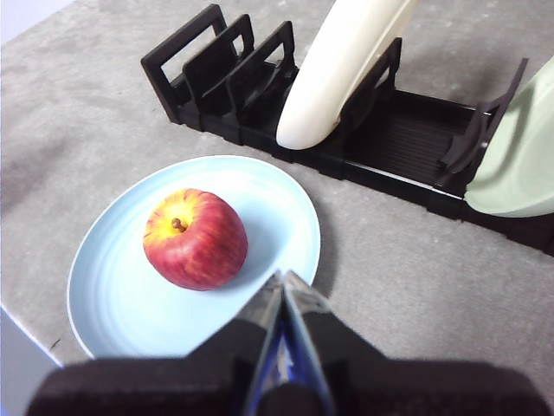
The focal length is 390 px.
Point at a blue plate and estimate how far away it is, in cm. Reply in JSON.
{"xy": [125, 311], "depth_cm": 29.8}
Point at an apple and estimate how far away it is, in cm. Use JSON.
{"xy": [195, 243], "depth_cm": 25.3}
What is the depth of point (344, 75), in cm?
23.9
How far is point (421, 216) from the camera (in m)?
0.312
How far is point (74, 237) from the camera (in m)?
0.363
